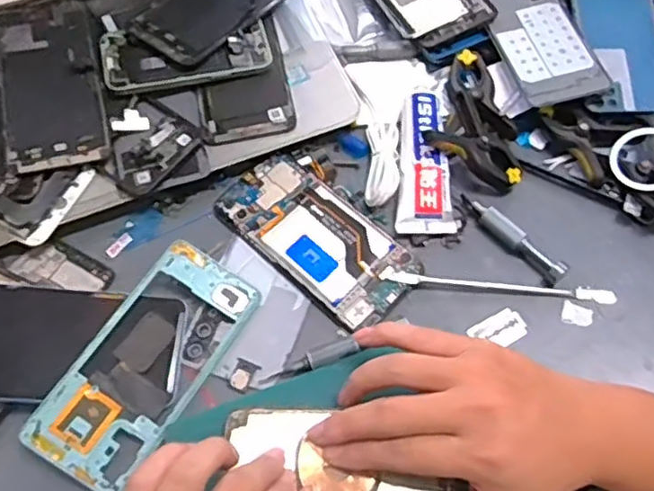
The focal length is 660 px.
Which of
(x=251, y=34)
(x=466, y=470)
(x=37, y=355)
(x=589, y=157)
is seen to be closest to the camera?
(x=466, y=470)

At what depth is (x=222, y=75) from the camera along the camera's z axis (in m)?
0.535

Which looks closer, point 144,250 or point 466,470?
point 466,470

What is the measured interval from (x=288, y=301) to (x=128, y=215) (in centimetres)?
14.4

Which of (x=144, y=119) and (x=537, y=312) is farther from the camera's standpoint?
(x=144, y=119)

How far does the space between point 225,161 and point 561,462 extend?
31.6cm

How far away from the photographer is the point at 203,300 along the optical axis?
0.468m

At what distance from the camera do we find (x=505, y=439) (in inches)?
13.96

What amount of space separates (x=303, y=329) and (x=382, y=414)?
11.3 centimetres

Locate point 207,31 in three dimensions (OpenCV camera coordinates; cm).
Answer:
(-9.7, -17.6, 54.5)

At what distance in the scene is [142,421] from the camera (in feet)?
1.427

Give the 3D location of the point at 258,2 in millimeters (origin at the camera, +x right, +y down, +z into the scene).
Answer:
(-60, -214, 581)

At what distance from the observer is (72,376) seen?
0.438 meters

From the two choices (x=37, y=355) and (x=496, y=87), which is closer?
(x=37, y=355)

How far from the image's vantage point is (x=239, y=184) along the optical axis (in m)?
0.514

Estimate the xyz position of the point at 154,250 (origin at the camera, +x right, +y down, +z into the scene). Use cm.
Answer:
(-12.6, 0.4, 49.7)

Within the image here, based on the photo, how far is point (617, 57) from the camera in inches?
20.80

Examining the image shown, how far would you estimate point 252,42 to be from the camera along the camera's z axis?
54.9 cm

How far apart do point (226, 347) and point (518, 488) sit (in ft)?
0.699

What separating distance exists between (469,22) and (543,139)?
0.122 meters

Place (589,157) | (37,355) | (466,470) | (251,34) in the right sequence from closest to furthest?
1. (466,470)
2. (37,355)
3. (589,157)
4. (251,34)

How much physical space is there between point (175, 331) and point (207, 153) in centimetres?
14.0

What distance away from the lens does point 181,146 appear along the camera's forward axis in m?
0.510
